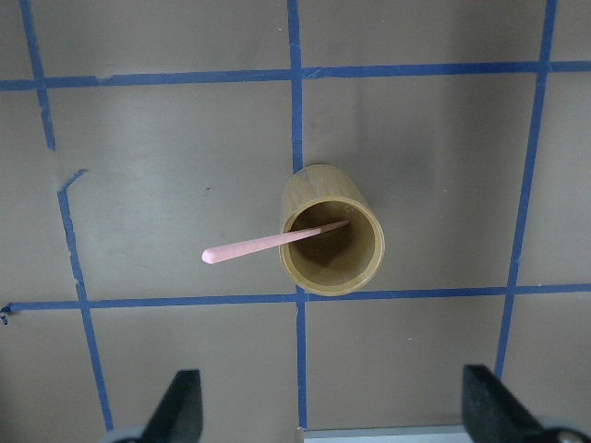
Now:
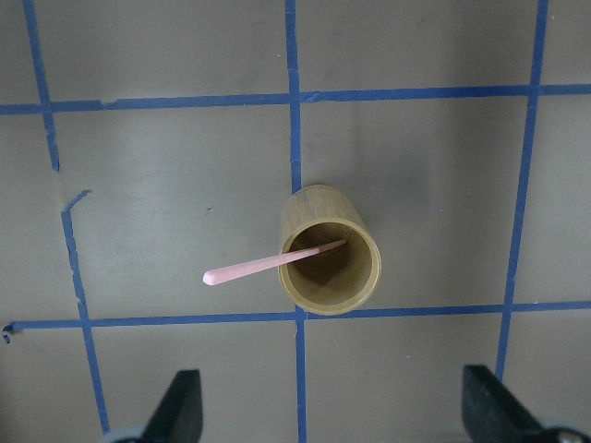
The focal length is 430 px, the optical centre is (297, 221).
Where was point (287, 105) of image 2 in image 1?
[289, 82]
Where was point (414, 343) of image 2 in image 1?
[415, 326]
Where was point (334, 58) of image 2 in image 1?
[337, 32]
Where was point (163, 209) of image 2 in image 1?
[162, 188]
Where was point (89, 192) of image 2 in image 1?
[85, 171]
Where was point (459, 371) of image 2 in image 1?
[460, 353]
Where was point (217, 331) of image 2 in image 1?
[217, 313]
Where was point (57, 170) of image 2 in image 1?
[53, 148]
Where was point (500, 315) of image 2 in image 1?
[503, 297]
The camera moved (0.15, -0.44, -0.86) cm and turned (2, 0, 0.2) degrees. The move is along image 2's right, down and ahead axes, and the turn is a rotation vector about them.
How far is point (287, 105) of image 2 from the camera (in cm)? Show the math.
Same point in image 1: (289, 82)
Lens distortion: small
Without the rotation = (289, 82) rotated by (-2, 0, -0.2) degrees = (289, 98)
Parallax in y = 98 - 105 = -7 px, too small to triangulate
Estimated depth: about 42.0 cm
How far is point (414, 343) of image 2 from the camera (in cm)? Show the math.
Same point in image 1: (415, 326)
Lens distortion: small
Without the rotation = (415, 326) rotated by (-2, 0, -0.2) degrees = (416, 342)
Parallax in x = 416 - 414 = 2 px, too small to triangulate
Estimated depth: about 49.8 cm
